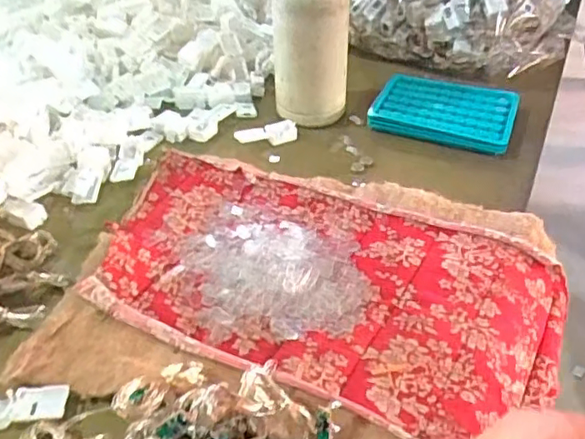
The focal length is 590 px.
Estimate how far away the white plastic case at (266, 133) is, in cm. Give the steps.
Endpoints: (237, 141), (297, 128)
Real size ≈ 5.6 cm
Apparent size = √((297 - 237)² + (141 - 128)²) = 61 px
Distance from the camera = focal length · real size / apparent size = 590 · 5.6 / 61 = 54.2 cm
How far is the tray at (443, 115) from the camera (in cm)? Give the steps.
Endpoints: (375, 98), (514, 126)
Real size ≈ 13.8 cm
Apparent size = √((514 - 375)² + (126 - 98)²) = 142 px
Distance from the camera = focal length · real size / apparent size = 590 · 13.8 / 142 = 57.3 cm
